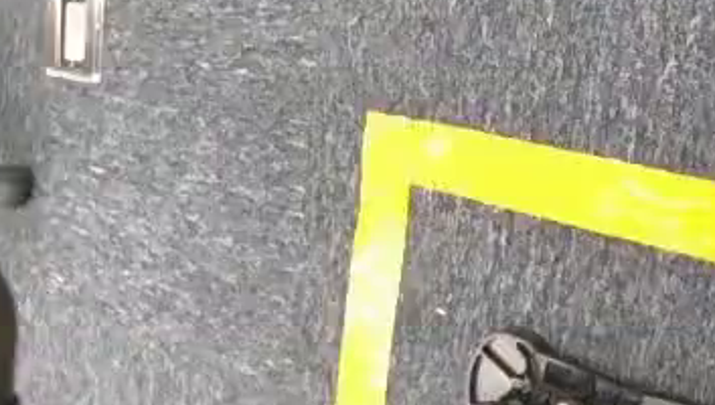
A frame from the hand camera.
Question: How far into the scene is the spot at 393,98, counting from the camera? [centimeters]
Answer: 74.0

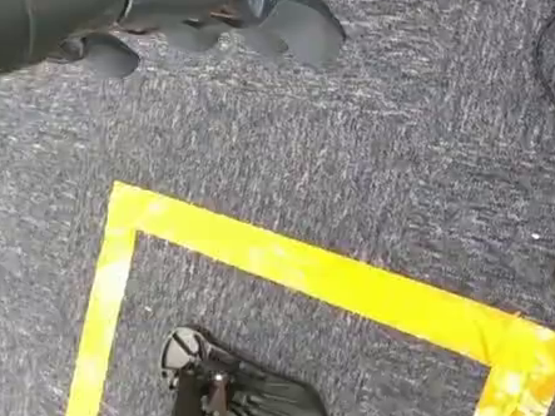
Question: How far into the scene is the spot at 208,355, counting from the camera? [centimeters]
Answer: 66.5

